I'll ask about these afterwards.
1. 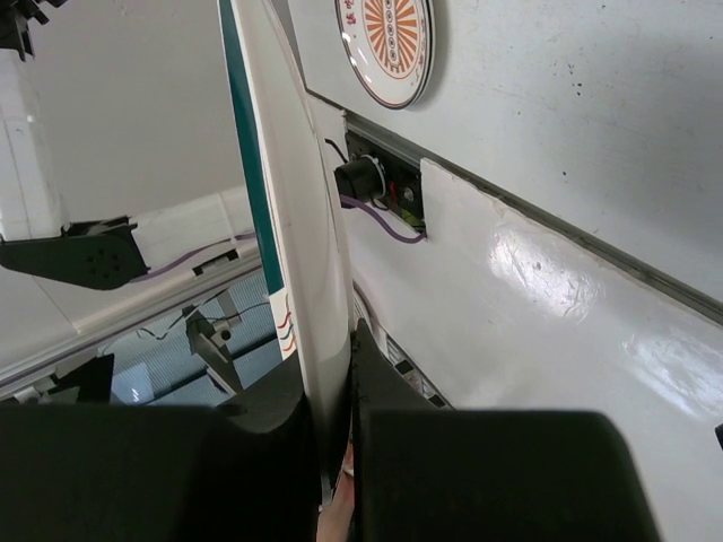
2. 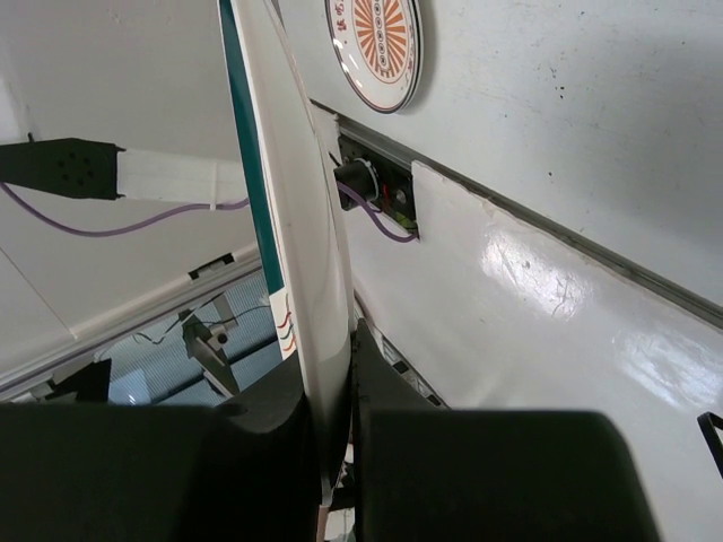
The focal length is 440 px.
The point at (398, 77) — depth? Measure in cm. 47.6 cm
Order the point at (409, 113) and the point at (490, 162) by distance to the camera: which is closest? The point at (490, 162)
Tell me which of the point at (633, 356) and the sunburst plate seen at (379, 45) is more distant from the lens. The sunburst plate seen at (379, 45)
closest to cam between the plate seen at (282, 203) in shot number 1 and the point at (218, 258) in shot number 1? The plate seen at (282, 203) in shot number 1
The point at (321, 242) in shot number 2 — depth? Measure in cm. 9.7 cm
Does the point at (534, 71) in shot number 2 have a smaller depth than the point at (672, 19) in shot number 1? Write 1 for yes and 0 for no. 0
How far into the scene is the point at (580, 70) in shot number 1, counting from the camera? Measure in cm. 30.7 cm
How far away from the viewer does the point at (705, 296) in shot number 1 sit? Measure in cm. 29.8 cm
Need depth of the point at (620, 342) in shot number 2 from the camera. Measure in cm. 37.7 cm
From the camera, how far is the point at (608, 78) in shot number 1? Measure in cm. 29.2 cm
